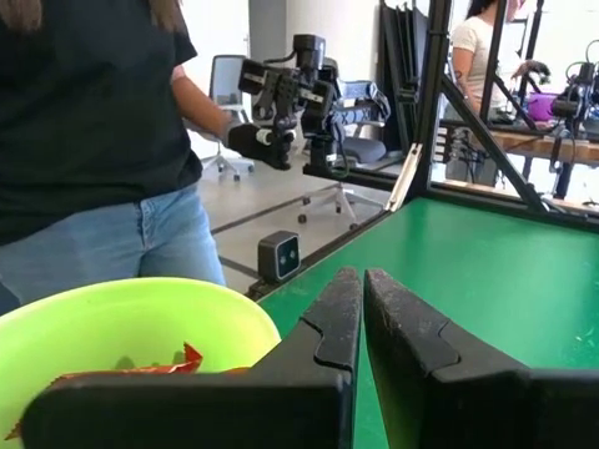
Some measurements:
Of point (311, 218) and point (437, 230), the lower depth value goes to point (437, 230).
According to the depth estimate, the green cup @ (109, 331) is 24.7cm from the camera.
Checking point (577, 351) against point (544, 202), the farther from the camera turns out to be point (544, 202).
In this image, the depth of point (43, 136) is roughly 45.9cm.
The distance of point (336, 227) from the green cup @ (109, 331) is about 260.6cm.
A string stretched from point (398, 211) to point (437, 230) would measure 10.0cm.
